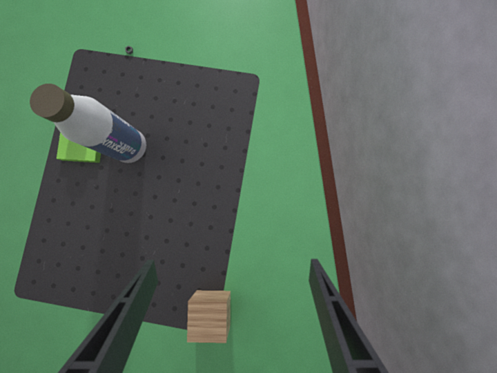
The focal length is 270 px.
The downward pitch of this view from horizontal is 83 deg.
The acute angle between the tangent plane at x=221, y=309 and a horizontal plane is 0 deg.
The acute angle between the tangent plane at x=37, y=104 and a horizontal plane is 0 deg.
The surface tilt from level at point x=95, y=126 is 69 deg.
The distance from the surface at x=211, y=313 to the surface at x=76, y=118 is 244 mm.
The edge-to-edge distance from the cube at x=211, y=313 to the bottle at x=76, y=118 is 195 mm.
